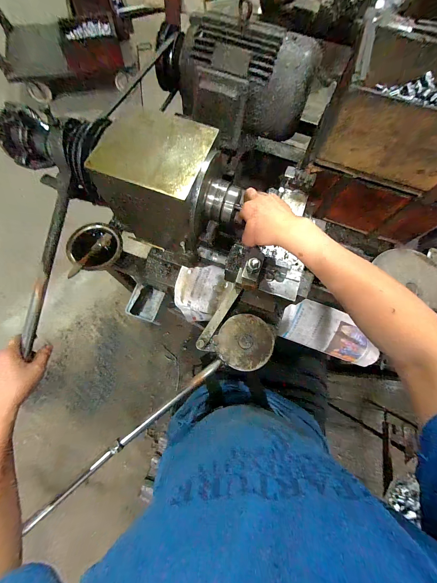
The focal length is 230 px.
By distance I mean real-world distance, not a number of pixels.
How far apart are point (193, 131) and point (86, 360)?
1287 millimetres

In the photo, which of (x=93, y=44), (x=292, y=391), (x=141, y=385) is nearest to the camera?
(x=292, y=391)

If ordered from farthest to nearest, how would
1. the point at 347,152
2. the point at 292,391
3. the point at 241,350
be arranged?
the point at 292,391, the point at 347,152, the point at 241,350

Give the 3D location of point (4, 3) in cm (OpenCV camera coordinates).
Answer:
(-150.2, -202.1, 159.3)

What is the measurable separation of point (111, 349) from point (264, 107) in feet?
4.182

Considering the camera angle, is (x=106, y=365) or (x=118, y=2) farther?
(x=118, y=2)

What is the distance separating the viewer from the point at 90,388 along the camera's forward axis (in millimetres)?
1221

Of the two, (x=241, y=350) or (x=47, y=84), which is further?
(x=47, y=84)

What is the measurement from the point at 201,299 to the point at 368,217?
51.8cm

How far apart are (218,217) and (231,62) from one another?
0.374 meters

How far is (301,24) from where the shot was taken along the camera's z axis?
0.828 m

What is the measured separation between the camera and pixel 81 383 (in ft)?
4.024

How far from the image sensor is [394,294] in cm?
24.8

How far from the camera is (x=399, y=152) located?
44.6cm

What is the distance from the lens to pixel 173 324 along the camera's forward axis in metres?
1.271

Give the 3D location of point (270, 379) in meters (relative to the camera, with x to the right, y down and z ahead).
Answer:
(0.140, 0.239, 0.617)

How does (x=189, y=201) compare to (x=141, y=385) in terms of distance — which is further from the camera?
(x=141, y=385)

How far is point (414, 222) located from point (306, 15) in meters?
0.860

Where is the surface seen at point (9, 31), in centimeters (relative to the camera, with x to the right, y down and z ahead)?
(-145.8, -181.5, 158.3)

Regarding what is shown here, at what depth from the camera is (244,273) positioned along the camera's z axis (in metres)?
0.372

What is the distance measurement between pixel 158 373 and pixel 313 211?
1.087 m

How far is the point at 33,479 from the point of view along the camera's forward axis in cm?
104.5

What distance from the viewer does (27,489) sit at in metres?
1.032
